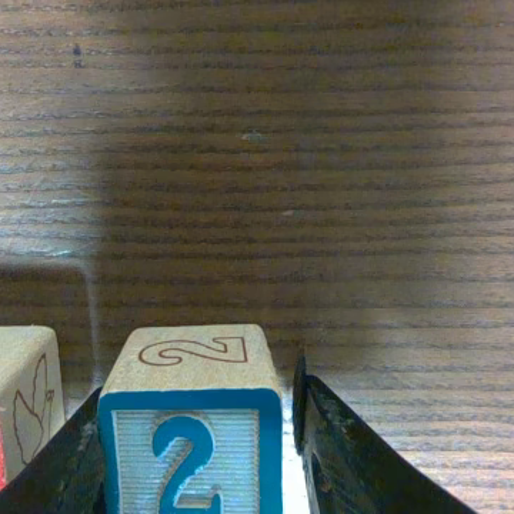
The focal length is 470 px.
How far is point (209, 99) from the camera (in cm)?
9.4
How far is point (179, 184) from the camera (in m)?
0.097
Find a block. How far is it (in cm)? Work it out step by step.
Position in the image: (192, 400)
Edges: (99, 419), (280, 419)
Apparent size = 280 - 99 = 181 px
Physical size: about 2.9 cm
Distance = focal length * physical size / apparent size = 470 * 2.9 / 181 = 7.5 cm
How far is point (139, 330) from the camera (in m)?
0.101
